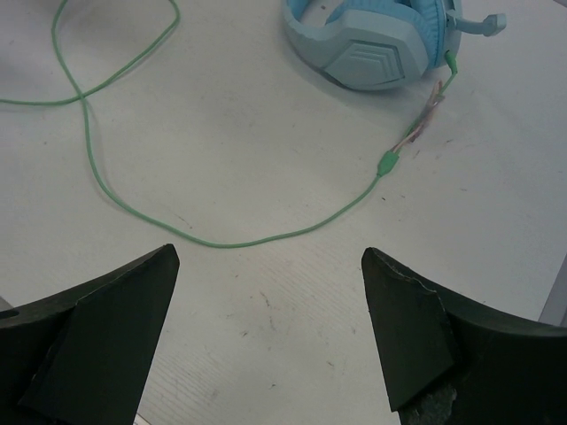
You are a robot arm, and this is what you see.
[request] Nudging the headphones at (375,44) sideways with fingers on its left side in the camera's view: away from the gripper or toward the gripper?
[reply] away from the gripper
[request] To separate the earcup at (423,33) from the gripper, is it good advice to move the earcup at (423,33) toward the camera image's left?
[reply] no
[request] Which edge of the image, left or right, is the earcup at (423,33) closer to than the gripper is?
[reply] right
